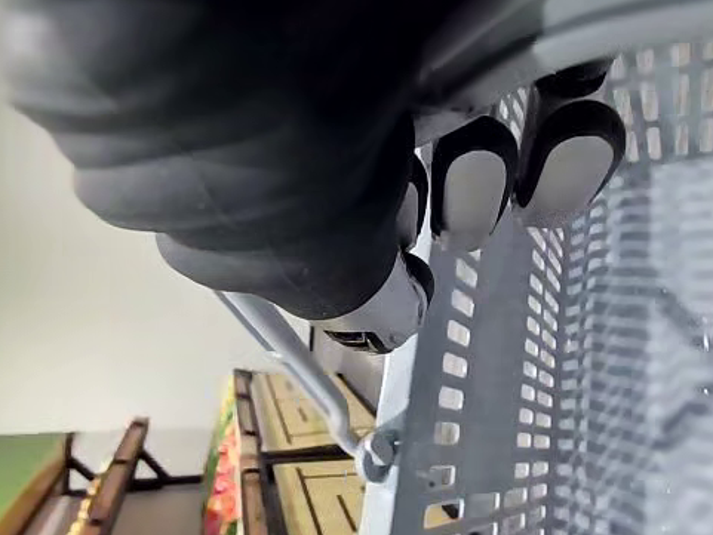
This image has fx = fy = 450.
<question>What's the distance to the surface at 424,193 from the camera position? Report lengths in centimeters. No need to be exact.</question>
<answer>Its depth is about 11 cm.</answer>
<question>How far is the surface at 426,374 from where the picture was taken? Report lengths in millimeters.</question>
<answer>Around 162 mm.</answer>
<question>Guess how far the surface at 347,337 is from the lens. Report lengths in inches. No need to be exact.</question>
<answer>Roughly 4 in from the viewpoint.</answer>
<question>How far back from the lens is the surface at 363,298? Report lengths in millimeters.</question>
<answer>Its depth is about 91 mm.</answer>
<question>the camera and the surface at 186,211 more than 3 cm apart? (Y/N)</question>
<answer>Y</answer>
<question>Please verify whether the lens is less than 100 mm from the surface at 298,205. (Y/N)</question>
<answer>Y</answer>
